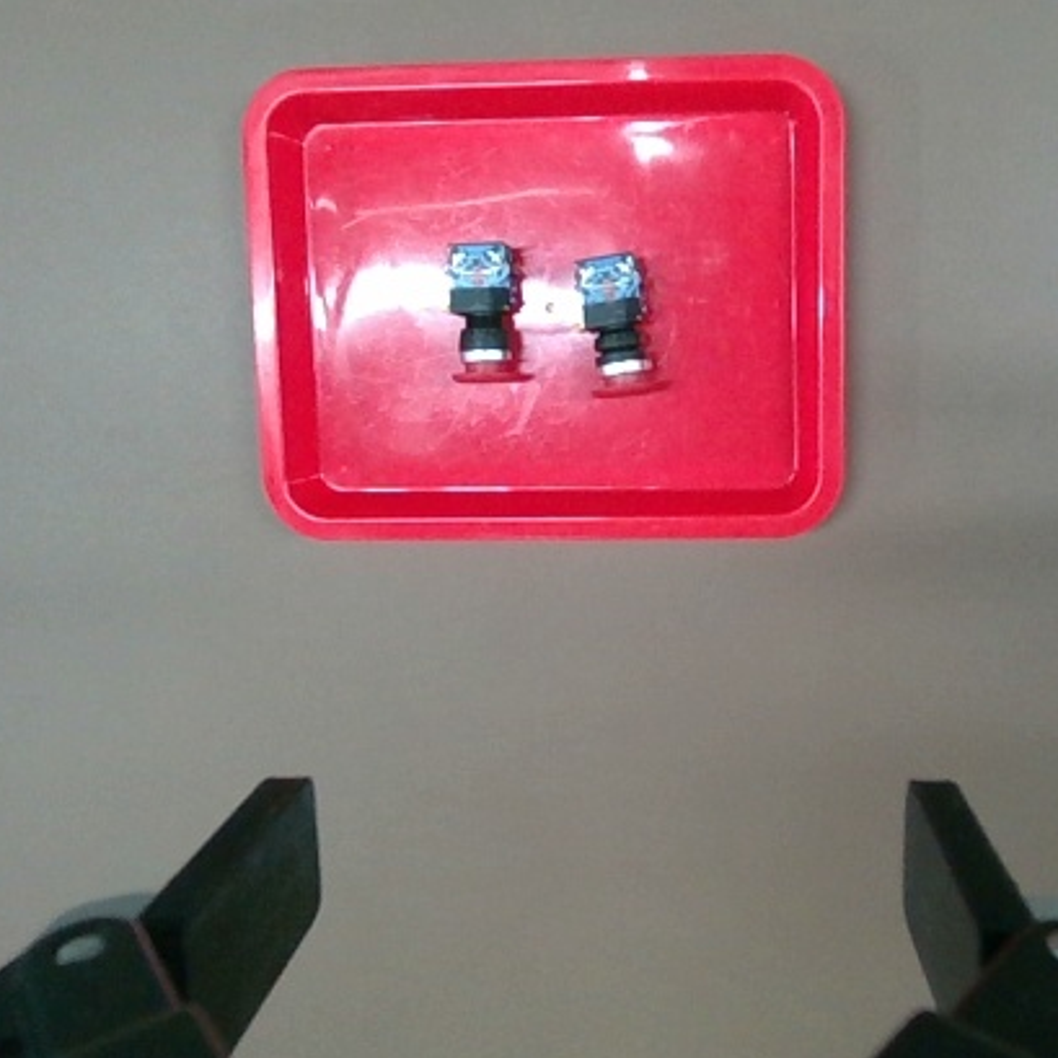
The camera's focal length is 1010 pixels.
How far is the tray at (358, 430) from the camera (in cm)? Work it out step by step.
True size ≈ 33.4 cm
Edges: (253, 300), (845, 295)
Size in the image = √((845 − 253)² + (300 − 295)²) = 592 px
Depth = focal length × true size ÷ size in the image = 1010 × 33.4 ÷ 592 = 57.0 cm
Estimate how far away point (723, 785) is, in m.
0.62
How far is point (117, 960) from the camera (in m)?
0.10
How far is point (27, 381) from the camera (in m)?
0.61
